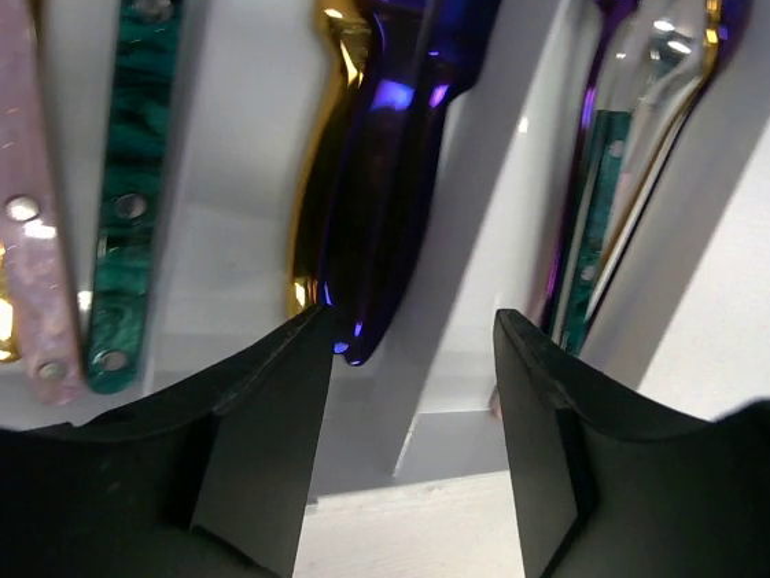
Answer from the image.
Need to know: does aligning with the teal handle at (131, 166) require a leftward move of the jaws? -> Yes
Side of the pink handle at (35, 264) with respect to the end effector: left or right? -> Left
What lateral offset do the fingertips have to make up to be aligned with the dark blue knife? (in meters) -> Left: 0.004 m
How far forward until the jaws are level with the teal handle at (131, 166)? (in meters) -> 0.012 m
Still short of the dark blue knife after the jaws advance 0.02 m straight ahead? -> Yes
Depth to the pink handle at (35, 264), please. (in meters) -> 0.122 m
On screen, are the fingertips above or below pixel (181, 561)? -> Above
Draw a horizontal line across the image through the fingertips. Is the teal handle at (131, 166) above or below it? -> Above
